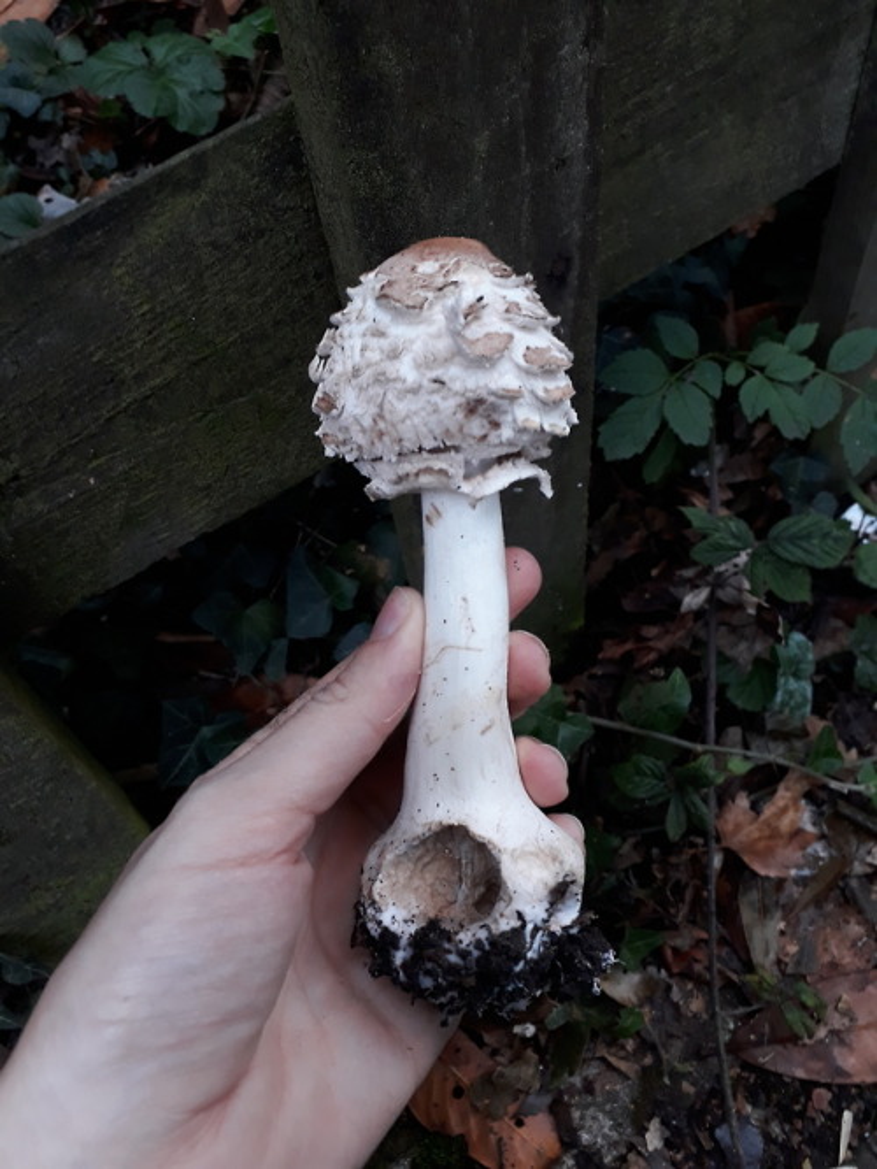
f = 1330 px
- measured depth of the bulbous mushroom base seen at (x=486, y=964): 31 centimetres.
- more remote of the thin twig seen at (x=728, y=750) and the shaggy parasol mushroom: The thin twig.
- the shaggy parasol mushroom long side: 17 centimetres.
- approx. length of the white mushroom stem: 12 centimetres.
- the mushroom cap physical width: 5 centimetres.
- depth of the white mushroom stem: 31 centimetres.
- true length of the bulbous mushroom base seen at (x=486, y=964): 6 centimetres.
